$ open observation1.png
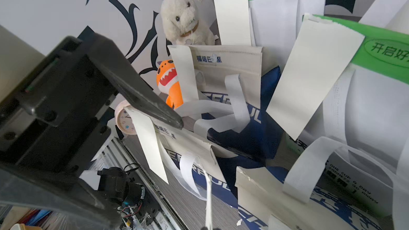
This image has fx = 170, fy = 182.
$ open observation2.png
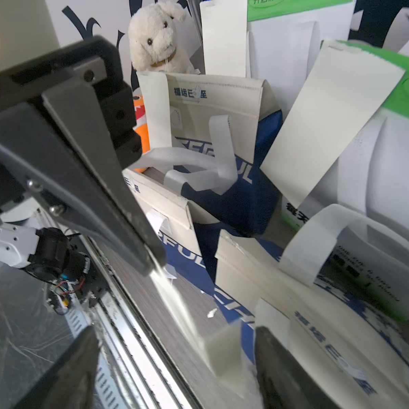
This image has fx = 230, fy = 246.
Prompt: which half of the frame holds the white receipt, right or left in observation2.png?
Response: right

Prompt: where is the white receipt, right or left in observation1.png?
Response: right

